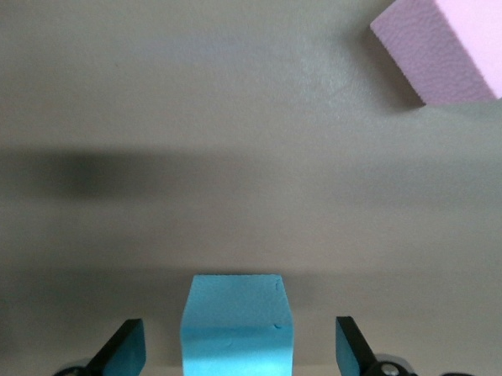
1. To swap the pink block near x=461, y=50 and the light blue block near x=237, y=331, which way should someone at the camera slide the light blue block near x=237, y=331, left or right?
right
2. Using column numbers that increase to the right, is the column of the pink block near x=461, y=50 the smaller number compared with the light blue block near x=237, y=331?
no
